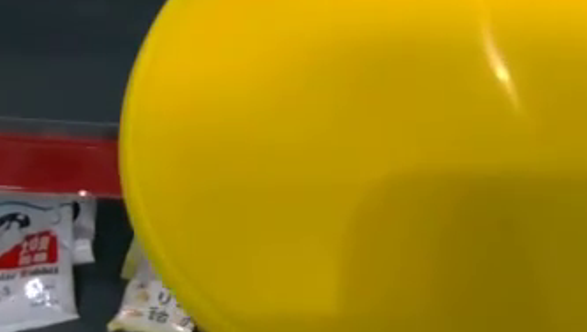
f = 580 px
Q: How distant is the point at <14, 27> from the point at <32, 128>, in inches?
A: 4.0 in
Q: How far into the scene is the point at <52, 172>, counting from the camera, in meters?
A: 0.385 m
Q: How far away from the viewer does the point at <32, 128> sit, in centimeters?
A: 38.1 cm
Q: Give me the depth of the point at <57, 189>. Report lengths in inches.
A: 15.4 in
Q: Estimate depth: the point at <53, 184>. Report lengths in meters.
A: 0.390 m
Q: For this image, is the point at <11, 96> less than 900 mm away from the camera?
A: yes
